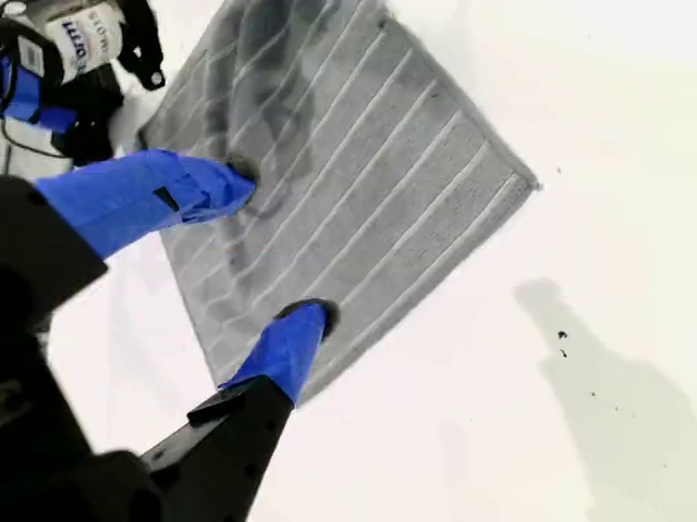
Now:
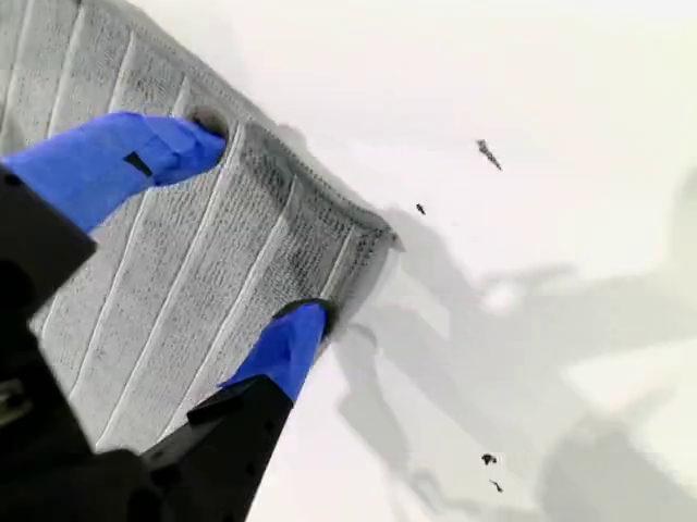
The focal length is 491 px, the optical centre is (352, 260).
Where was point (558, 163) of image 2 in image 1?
[661, 164]
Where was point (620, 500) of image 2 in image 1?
[655, 389]
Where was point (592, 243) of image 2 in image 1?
[673, 216]
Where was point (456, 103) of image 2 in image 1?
[604, 119]
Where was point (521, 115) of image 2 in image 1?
[644, 132]
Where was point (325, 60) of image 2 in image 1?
[523, 81]
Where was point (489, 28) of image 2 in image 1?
[635, 78]
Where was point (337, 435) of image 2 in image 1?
[460, 329]
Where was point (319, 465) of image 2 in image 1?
[441, 350]
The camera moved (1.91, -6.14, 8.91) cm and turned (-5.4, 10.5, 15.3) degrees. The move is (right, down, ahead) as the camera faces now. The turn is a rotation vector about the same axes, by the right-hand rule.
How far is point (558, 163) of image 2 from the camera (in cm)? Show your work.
In image 1: (661, 164)
Lens distortion: small
Without the rotation = (661, 164) rotated by (5.4, -10.5, -15.3) degrees = (516, 63)
Parallax in y = 63 - 163 = -100 px
Pixels from centre = 63 - 260 = -197 px
Depth = (focal length × move down - pixels from centre × move ahead) / parallax = (491 × (-6.14) - (-197) × 8.91) / (-100) = (-3014.74 - (-1755.27)) / (-100) = -1259.47 / (-100) = 12.6 cm
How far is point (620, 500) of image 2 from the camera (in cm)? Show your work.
In image 1: (655, 389)
Lens distortion: small
Without the rotation = (655, 389) rotated by (5.4, -10.5, -15.3) degrees = (555, 268)
Parallax in y = 268 - 500 = -232 px
Pixels from centre = 268 - 260 = 8 px
Depth = (focal length × move down - pixels from centre × move ahead) / parallax = (491 × (-6.14) - 8 × 8.91) / (-232) = (-3014.74 - 71.28) / (-232) = -3086.02 / (-232) = 13.3 cm
